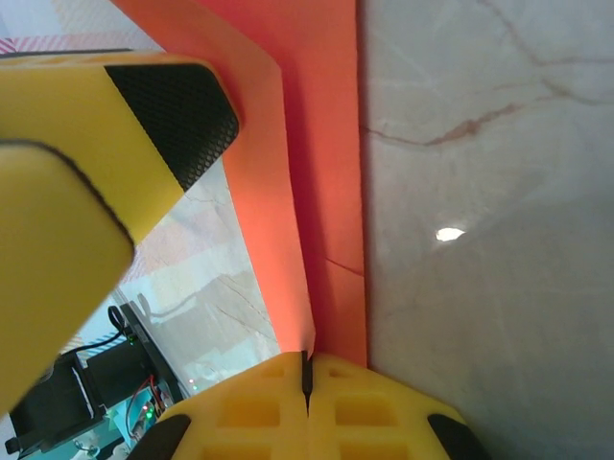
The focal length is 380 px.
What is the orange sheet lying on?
A grey, marbled surface

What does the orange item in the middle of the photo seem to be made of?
It seems to be made of paper or thin card.

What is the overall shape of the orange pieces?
Long, flat strips

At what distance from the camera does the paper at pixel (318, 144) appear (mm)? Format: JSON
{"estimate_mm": 67}

